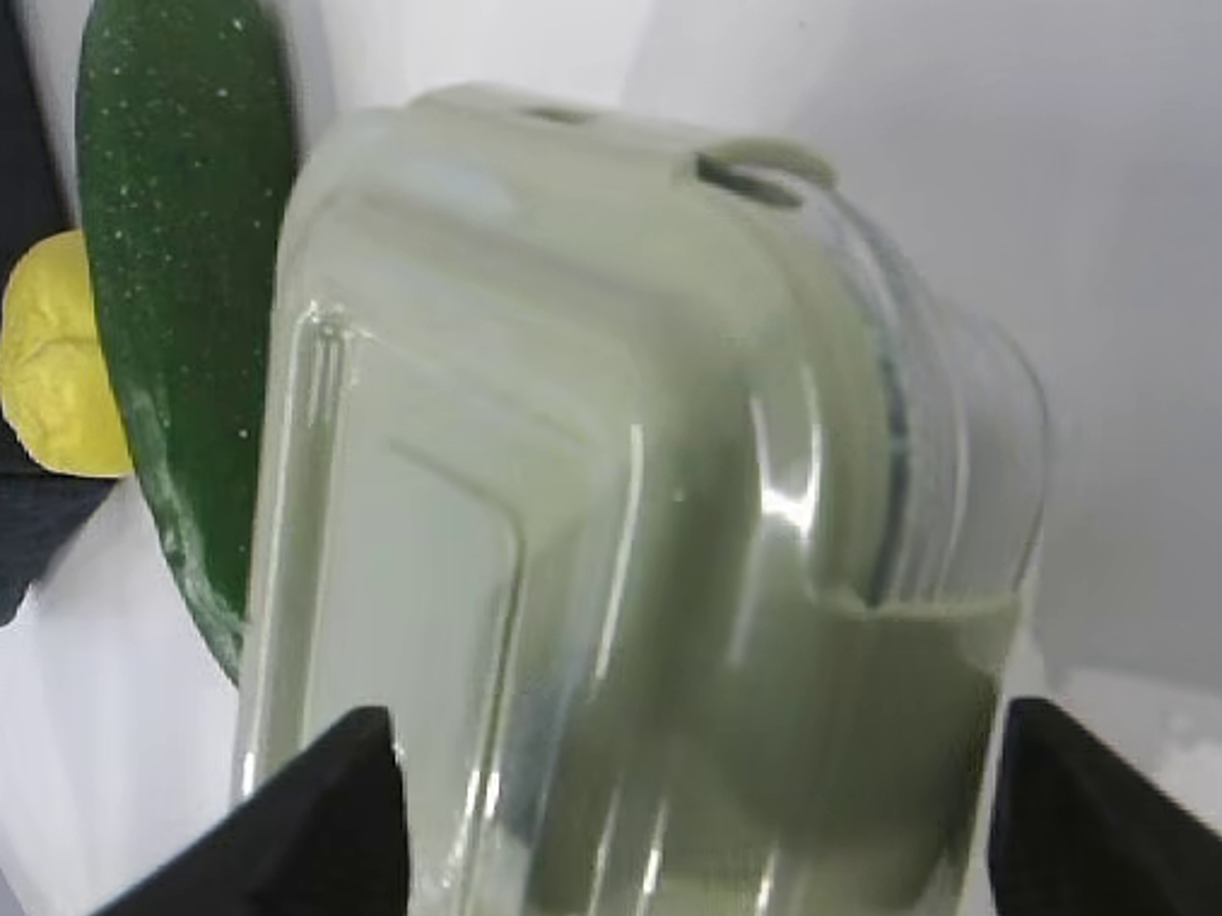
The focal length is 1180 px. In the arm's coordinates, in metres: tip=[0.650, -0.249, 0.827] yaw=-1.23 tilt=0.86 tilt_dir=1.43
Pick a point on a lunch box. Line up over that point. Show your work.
Lunch box: pixel (598, 603)
Where the gripper would land: (690, 783)
Gap right in the picture ≈ 0.004 m
Gap up in the picture ≈ 0.020 m
Picture right, in the arm's axes = (cos(yaw), sin(yaw)) = (cos(-1.23), sin(-1.23)) = (0.334, -0.942)
Picture up, in the arm's axes = (-sin(yaw), cos(yaw)) = (0.942, 0.334)
Move = gap right * picture right + gap up * picture up = 0.004 * (0.334, -0.942) + 0.020 * (0.942, 0.334) = (0.020, 0.003) m
Target = tip + move = (0.650, -0.249) + (0.020, 0.003) = (0.670, -0.246) m
Length of the move = sqrt(0.020^2 + 0.003^2) = 0.02022 m
Lined up before moving (within 0.02 m)? 0.02022 >= 0.02, so no
